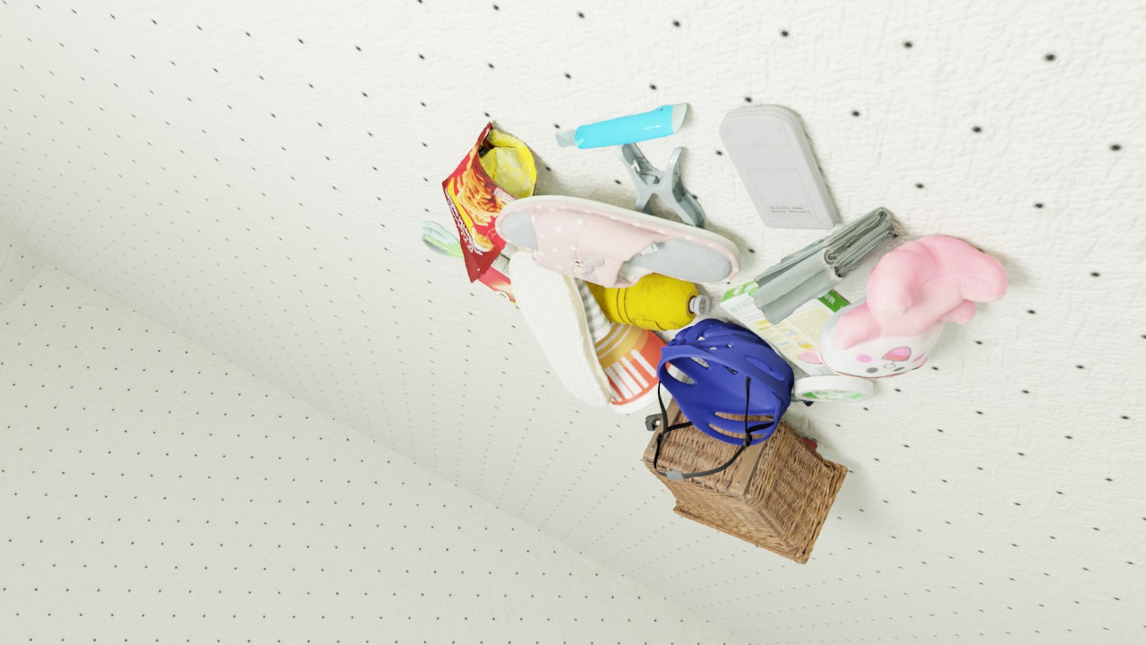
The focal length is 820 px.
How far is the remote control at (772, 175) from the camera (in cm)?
76.6
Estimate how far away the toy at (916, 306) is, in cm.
81.1
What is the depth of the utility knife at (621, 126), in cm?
82.8
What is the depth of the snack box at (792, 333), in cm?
95.7
